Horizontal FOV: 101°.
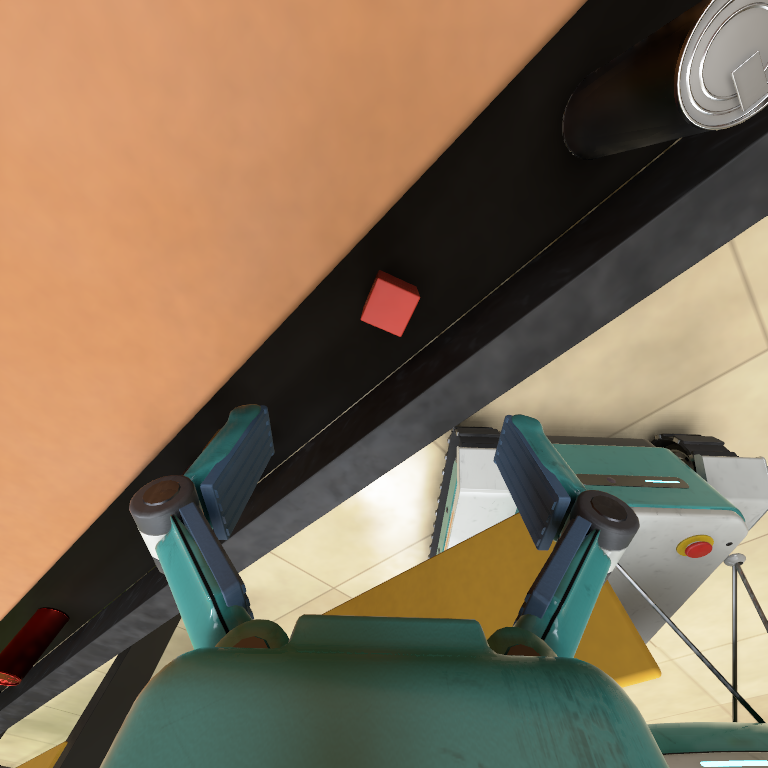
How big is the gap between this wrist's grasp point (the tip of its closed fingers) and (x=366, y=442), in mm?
239

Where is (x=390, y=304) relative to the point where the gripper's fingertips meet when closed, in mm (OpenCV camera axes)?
(6, -106, 204)

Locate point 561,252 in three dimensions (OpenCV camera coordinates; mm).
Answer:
(182, -135, 323)

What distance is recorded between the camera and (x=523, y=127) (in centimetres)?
30.4

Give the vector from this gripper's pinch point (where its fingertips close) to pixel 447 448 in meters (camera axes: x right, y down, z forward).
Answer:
(0.131, 0.113, 0.519)

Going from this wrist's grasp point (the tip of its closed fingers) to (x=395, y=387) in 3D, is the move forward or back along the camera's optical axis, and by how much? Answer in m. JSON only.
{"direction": "forward", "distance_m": 0.260}

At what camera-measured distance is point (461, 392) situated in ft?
1.093

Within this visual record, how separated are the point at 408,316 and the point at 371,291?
4.8 centimetres

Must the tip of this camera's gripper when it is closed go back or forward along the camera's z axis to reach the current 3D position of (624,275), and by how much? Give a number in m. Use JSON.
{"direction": "forward", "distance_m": 0.139}

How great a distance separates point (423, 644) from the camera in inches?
1.99

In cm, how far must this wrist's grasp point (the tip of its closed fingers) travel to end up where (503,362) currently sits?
22.1

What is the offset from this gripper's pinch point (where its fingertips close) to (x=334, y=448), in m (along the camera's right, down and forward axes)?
(-0.064, 0.062, 0.268)

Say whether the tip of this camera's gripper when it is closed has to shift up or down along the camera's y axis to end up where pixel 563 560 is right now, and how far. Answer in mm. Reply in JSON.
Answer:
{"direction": "down", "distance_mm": 21}

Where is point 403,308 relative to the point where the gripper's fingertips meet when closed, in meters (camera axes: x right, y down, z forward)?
(0.020, -0.102, 0.206)

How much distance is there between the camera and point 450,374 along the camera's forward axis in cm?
32.3

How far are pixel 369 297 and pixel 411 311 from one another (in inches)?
1.88

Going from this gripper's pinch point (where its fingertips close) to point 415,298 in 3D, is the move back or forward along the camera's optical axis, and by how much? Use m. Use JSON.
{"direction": "forward", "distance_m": 0.201}

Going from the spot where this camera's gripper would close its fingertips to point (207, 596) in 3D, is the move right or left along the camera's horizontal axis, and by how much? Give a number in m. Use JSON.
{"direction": "left", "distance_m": 0.037}

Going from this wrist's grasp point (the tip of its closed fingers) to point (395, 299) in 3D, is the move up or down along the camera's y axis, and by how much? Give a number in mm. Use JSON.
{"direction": "up", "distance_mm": 111}

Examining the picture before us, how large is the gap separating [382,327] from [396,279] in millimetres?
59
